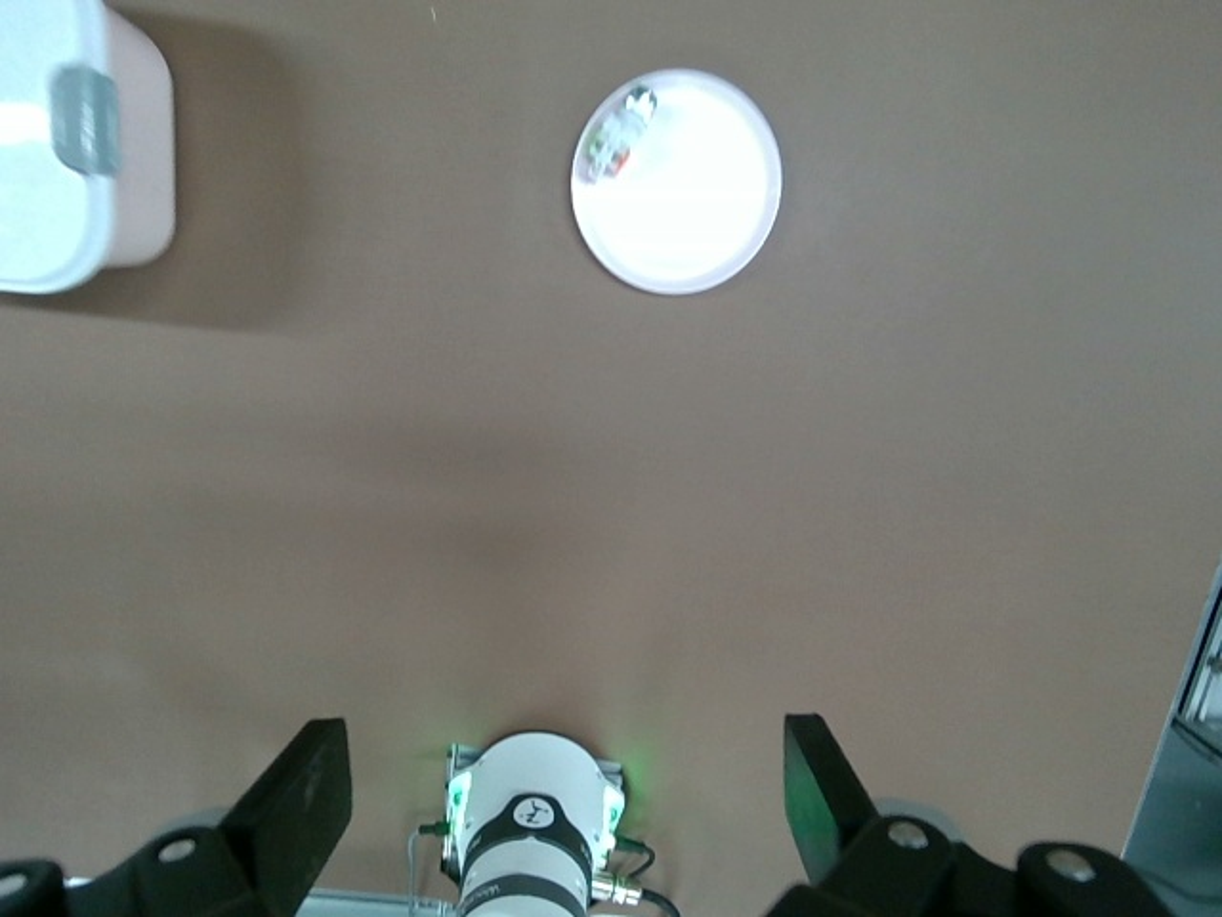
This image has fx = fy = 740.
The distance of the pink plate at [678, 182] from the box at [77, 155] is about 45.6 cm.
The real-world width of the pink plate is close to 18.6 cm.
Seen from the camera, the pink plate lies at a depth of 65.9 cm.
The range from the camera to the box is 50.2 cm.
